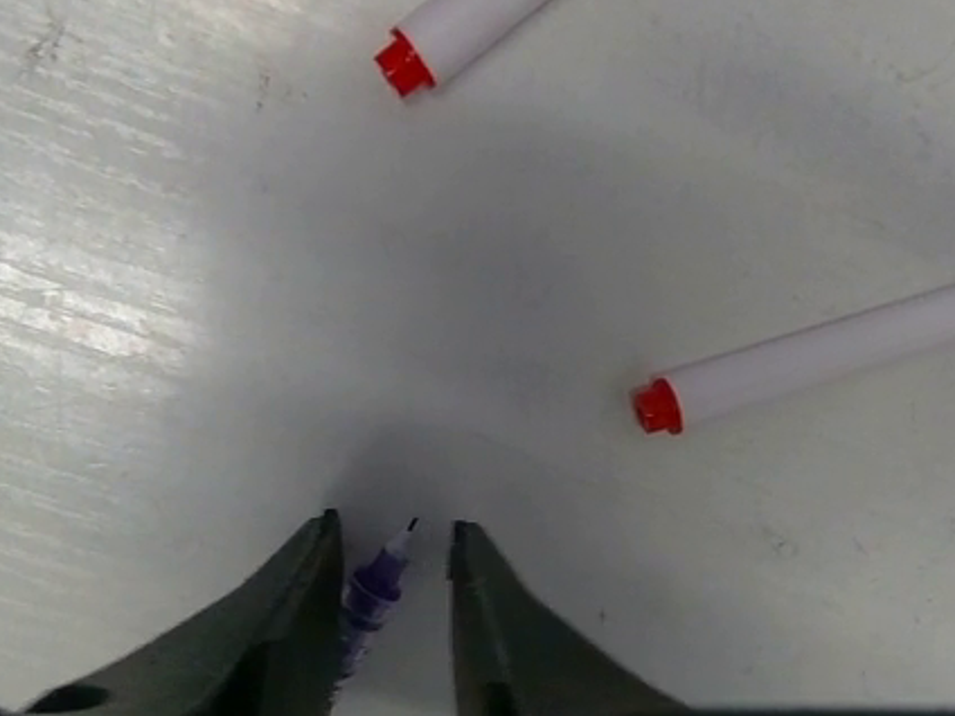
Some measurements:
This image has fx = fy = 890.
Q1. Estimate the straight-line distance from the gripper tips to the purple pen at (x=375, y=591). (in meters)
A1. 0.011 meters

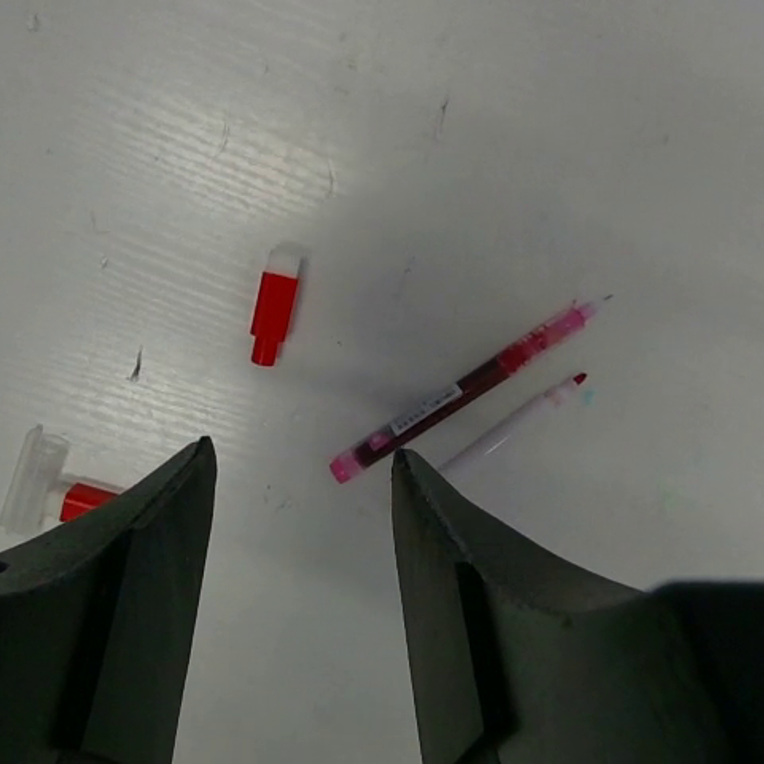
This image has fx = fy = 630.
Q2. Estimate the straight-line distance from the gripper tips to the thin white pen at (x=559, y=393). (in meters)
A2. 0.133 meters

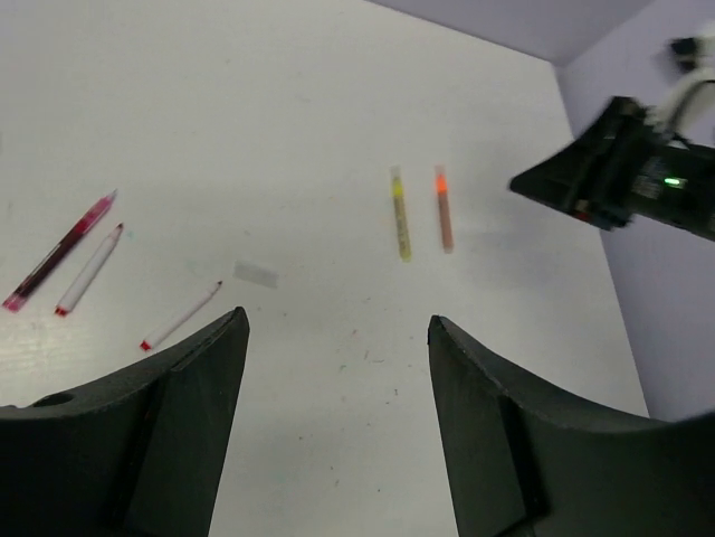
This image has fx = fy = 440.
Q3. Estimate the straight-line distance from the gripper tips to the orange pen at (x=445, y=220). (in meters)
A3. 0.437 meters

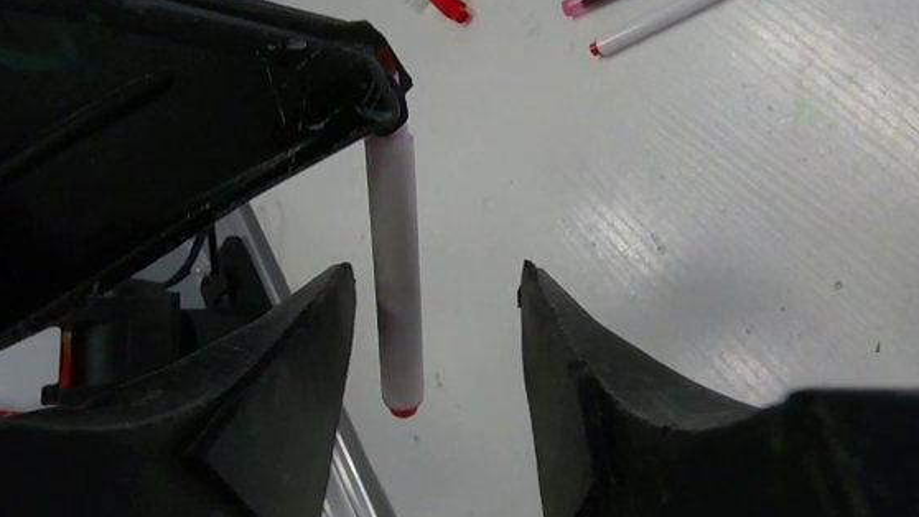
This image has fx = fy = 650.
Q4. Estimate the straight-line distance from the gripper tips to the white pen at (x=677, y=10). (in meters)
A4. 0.220 meters

